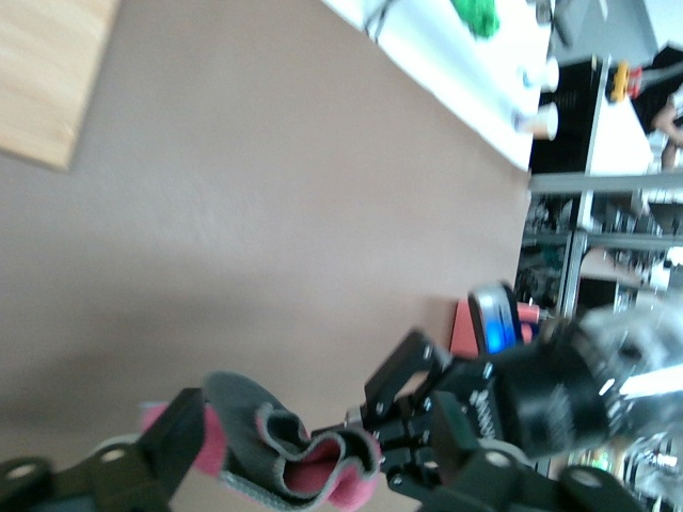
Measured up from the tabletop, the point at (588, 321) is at 41.6 cm.
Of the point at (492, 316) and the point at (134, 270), the point at (492, 316) is higher.
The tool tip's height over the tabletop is 36.4 cm.
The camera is 48.1 cm above the tabletop.
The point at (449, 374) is 36.3 cm above the tabletop.
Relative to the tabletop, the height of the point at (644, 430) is 44.9 cm.
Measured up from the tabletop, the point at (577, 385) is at 42.0 cm.
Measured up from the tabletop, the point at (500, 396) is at 38.8 cm.
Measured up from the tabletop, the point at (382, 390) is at 33.0 cm.
